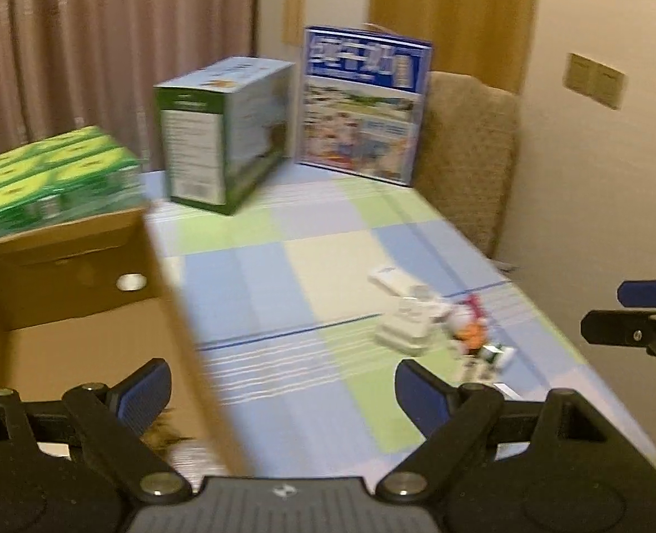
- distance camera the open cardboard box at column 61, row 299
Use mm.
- ~404 millimetres
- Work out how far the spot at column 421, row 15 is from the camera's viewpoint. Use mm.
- ~743 millimetres
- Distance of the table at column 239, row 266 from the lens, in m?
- ~0.547 metres
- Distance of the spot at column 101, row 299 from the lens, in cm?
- ~43.2 centimetres
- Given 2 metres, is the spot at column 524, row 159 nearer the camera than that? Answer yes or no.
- Yes
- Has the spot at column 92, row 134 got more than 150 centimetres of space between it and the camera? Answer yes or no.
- No
